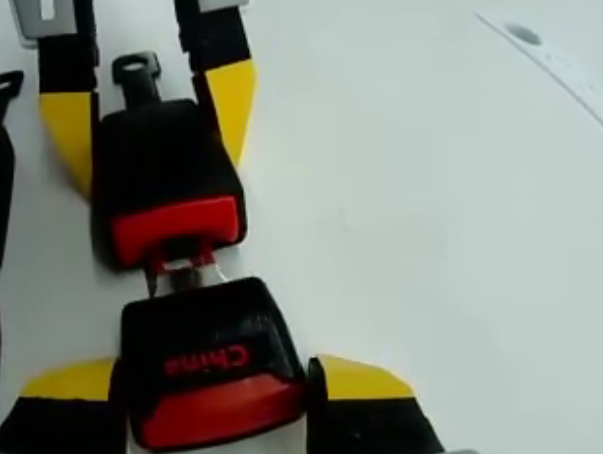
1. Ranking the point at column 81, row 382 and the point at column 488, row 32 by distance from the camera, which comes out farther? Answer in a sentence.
In this photo, of the point at column 81, row 382 and the point at column 488, row 32, the more distant one is the point at column 488, row 32.
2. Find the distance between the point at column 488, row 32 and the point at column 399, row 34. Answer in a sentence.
Between the point at column 488, row 32 and the point at column 399, row 34, the distance is 5 inches.
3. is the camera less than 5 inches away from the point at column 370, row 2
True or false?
false
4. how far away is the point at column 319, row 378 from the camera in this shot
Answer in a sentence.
From the lens, the point at column 319, row 378 is about 4 inches away.
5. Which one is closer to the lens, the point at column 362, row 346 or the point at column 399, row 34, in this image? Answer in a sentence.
Of the point at column 362, row 346 and the point at column 399, row 34, the camera is closer to the point at column 362, row 346.
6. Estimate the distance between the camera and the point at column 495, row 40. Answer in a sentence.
From the viewpoint of this photo, the point at column 495, row 40 is 13 inches away.
